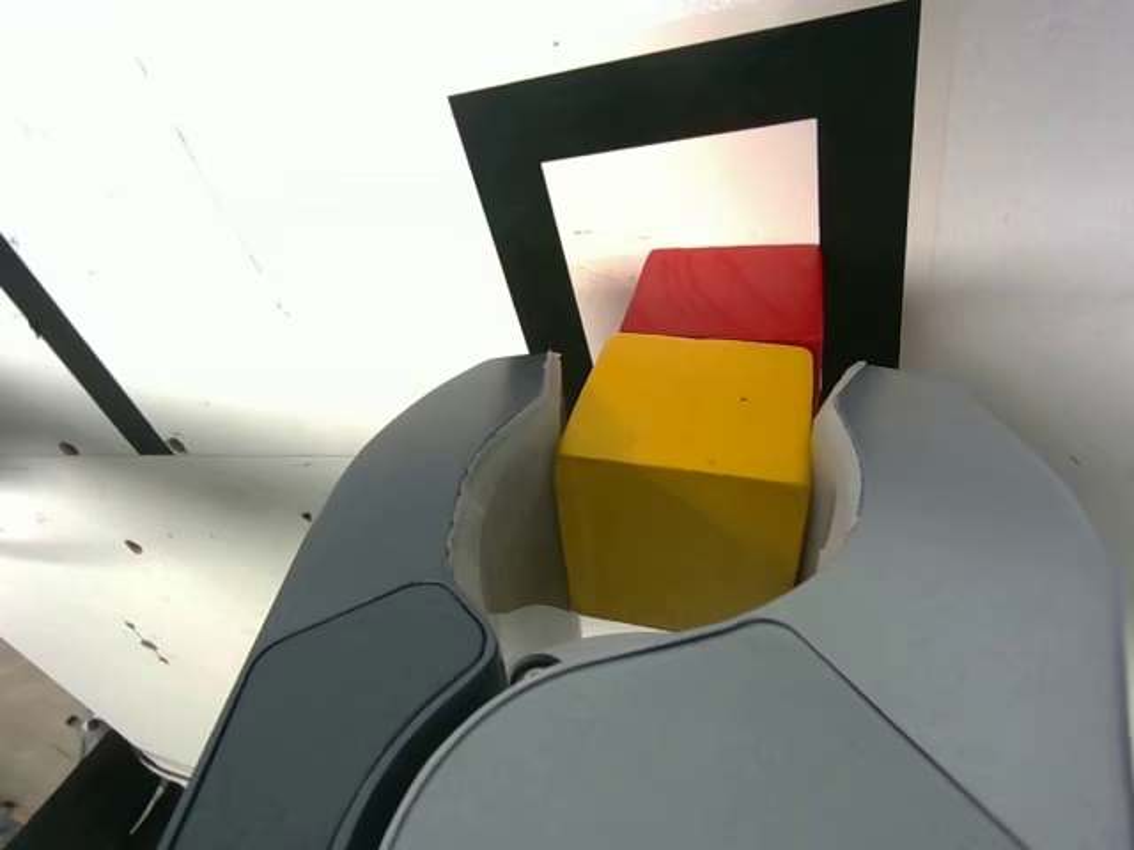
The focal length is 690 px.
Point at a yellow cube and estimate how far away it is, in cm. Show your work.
Pixel: (683, 464)
Opposite edges: (557, 475), (808, 492)
Size in the image = √((808 − 557)² + (492 − 475)²) = 252 px
Real size ≈ 3.7 cm
Depth = focal length × real size ÷ size in the image = 690 × 3.7 ÷ 252 = 10.1 cm
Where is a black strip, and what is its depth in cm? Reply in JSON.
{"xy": [25, 291], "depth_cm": 24.0}
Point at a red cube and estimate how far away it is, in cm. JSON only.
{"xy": [753, 293], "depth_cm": 14.5}
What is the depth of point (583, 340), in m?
0.193
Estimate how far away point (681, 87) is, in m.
0.144
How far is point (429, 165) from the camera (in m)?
0.171
